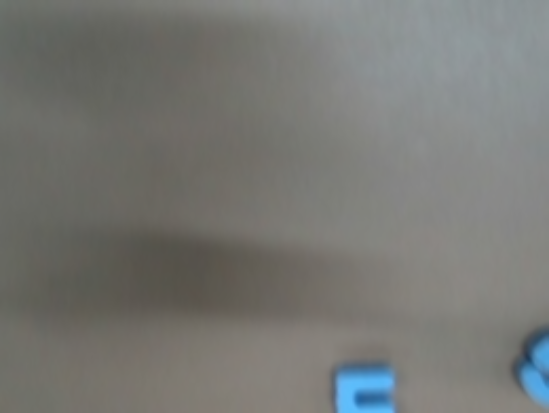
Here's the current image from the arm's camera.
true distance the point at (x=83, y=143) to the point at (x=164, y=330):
3.3 in
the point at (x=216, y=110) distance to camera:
9.8 in
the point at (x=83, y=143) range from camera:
9.9 in
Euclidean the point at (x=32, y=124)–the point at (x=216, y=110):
2.8 in
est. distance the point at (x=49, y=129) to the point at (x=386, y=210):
5.3 in
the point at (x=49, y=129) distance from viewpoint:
9.9 in
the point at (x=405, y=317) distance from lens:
10.5 in
